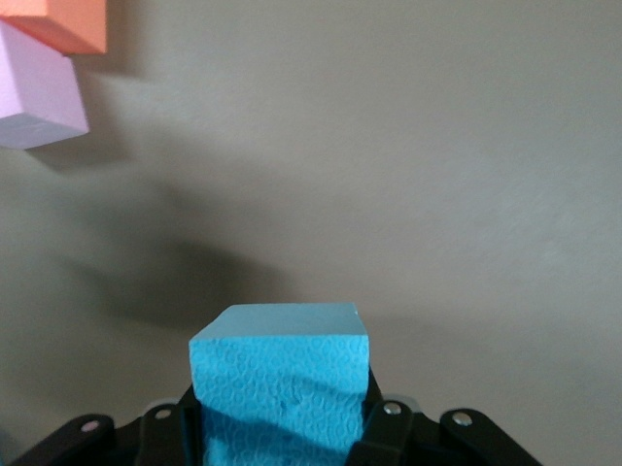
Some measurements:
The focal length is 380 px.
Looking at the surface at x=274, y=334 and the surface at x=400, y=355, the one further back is the surface at x=400, y=355.
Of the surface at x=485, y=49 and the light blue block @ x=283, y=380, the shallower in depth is the light blue block @ x=283, y=380.
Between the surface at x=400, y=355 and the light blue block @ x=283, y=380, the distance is 20cm.
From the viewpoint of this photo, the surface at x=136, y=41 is 29cm away.
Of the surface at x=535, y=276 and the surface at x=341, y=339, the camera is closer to the surface at x=341, y=339.
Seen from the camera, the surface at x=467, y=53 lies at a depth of 28cm.
